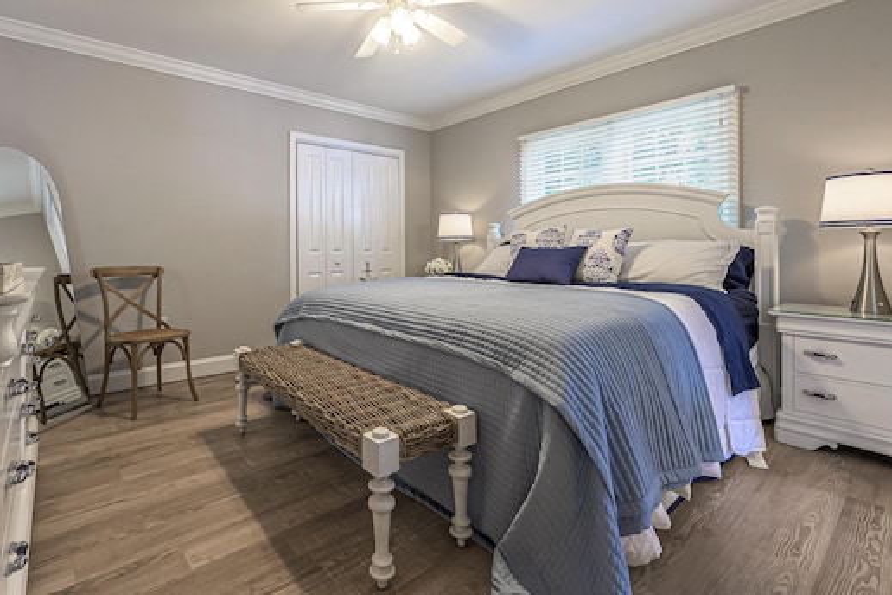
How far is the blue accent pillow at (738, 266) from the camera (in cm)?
261.9
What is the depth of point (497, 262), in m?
3.525
